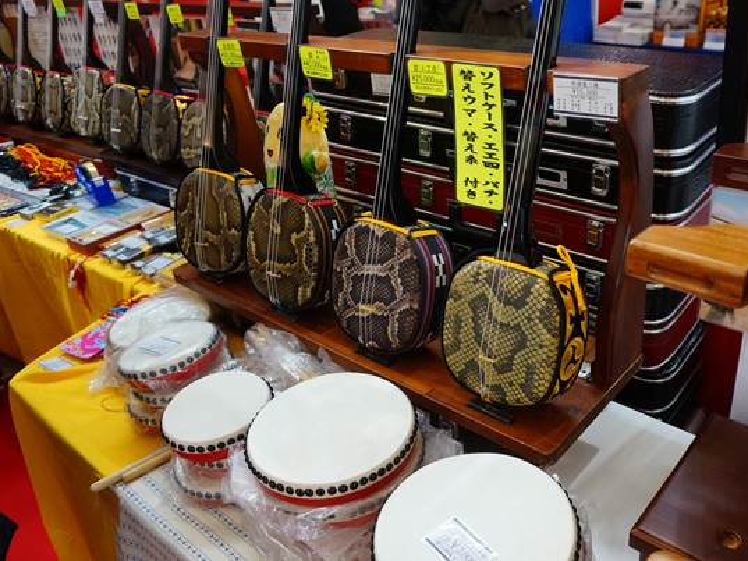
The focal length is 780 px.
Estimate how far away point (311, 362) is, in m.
1.25
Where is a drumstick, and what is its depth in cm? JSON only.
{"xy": [131, 468], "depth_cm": 116.5}
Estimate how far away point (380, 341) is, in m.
1.15
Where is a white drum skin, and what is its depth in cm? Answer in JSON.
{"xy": [332, 437], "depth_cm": 98.4}
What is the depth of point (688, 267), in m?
0.64
